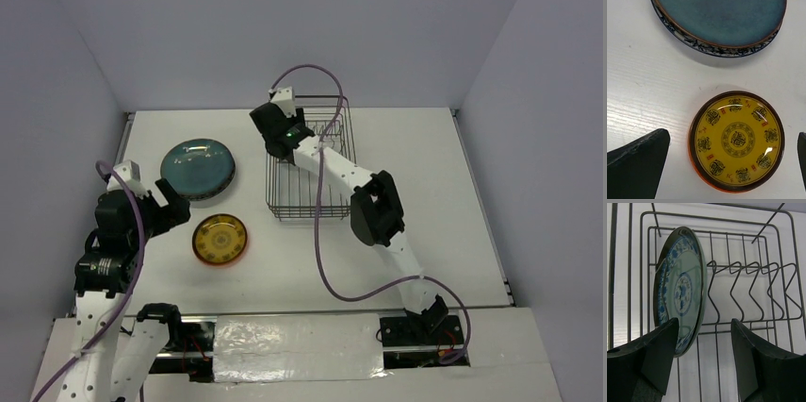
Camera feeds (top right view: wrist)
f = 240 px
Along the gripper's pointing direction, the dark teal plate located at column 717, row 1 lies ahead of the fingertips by 0.275 m.
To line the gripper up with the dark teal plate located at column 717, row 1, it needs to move 0.032 m left.
